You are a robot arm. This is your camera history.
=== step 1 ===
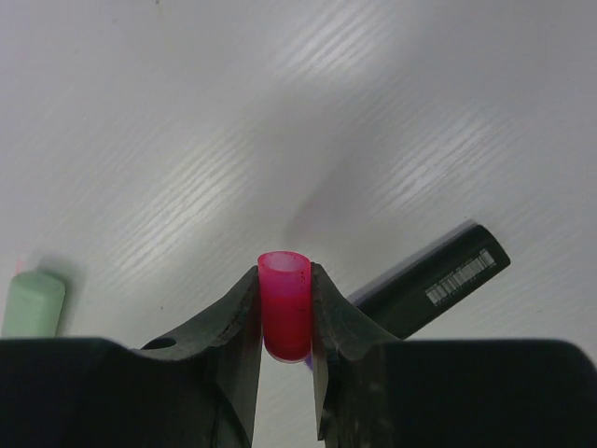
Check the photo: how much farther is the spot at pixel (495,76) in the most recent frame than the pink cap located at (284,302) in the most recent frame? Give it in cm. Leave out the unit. 2.7
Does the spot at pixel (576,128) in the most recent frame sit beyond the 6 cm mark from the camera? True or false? True
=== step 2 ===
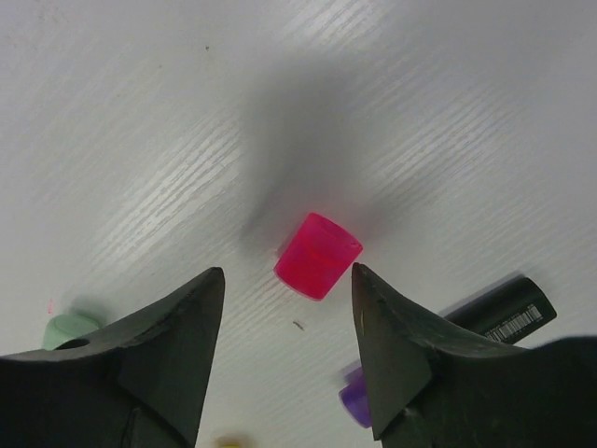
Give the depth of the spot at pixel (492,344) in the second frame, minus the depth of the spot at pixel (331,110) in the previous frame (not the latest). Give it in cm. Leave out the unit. -8.5
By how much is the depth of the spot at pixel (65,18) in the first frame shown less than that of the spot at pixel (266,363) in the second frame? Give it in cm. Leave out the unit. 4.2
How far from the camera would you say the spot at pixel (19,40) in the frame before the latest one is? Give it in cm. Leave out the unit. 15.2
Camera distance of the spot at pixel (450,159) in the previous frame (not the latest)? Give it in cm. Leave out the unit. 16.0
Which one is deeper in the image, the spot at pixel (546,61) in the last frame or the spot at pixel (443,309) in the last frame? spot at pixel (443,309) in the last frame
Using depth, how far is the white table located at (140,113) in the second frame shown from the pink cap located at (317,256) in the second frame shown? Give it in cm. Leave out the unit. 9.2
